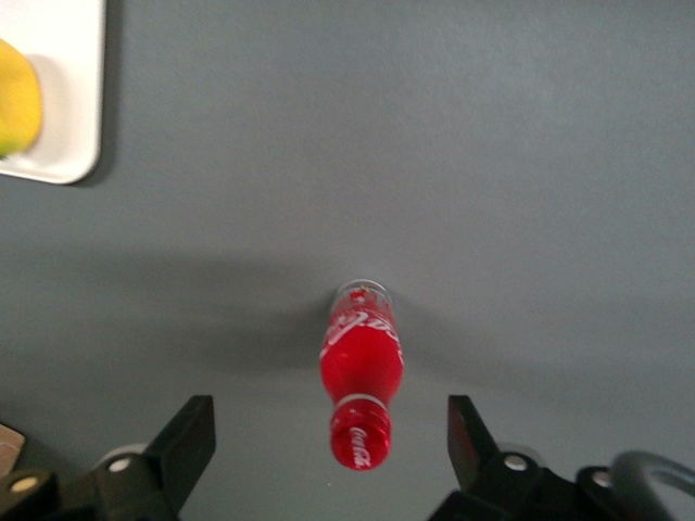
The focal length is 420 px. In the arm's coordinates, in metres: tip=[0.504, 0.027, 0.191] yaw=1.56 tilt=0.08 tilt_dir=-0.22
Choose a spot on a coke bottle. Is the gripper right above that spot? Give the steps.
Coke bottle: pixel (361, 384)
Where the gripper would land: (345, 275)
Error right in the picture ≈ 0.012 m
Error up in the picture ≈ -0.021 m
Picture right, in the arm's axes = (cos(yaw), sin(yaw)) = (cos(1.56), sin(1.56)) = (0.011, 1.000)
Picture up, in the arm's axes = (-sin(yaw), cos(yaw)) = (-1.000, 0.011)
Move = error right · picture right + error up · picture up = 0.012 · (0.011, 1.000) + (-0.021) · (-1.000, 0.011) = (0.021, 0.012) m
New position = tip + move = (0.504, 0.027) + (0.021, 0.012) = (0.525, 0.039) m
Length of the move = √(0.021² + 0.012²) = 0.024 m
Lined up (within 0.02 m)? 0.024 ≥ 0.02, so no
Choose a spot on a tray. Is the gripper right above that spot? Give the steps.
Tray: pixel (77, 129)
Where the gripper would land: (345, 275)
Error right in the picture ≈ -0.209 m
Error up in the picture ≈ 0.125 m
Picture right, in the arm's axes = (cos(yaw), sin(yaw)) = (cos(1.56), sin(1.56)) = (0.011, 1.000)
Picture up, in the arm's axes = (-sin(yaw), cos(yaw)) = (-1.000, 0.011)
Move = error right · picture right + error up · picture up = -0.209 · (0.011, 1.000) + 0.125 · (-1.000, 0.011) = (-0.127, -0.208) m
New position = tip + move = (0.504, 0.027) + (-0.127, -0.208) = (0.377, -0.181) m
Length of the move = √((-0.127)² + (-0.208)²) = 0.244 m
Lined up (within 0.02 m)? 0.244 ≥ 0.02, so no
